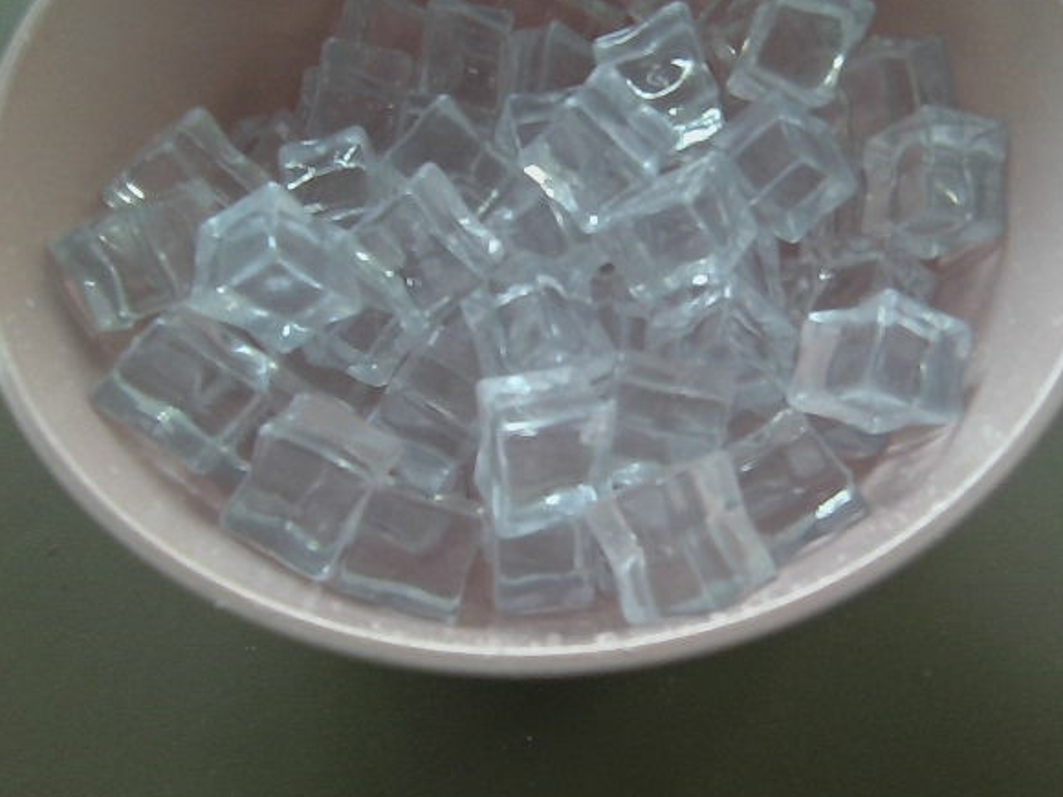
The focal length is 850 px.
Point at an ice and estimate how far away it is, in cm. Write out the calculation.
Pixel: (682, 546)
Opposite edges: (612, 572), (748, 517)
Size in the image = sqrt((748 - 612)^2 + (572 - 517)^2) = 147 px
True size ≈ 2.6 cm
Distance = focal length * true size / size in the image = 850 * 2.6 / 147 = 15.0 cm
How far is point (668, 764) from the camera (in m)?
0.194
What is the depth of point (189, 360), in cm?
16.5
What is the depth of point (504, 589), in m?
0.159
